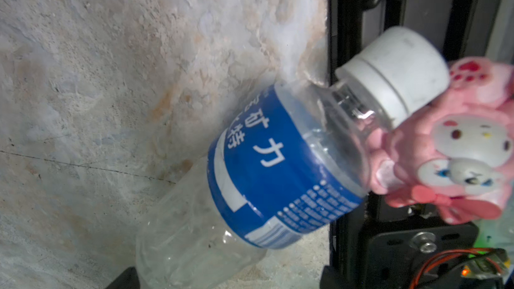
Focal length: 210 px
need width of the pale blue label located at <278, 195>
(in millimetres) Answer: 46 millimetres
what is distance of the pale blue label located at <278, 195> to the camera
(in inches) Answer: Somewhere near 3.2 inches.
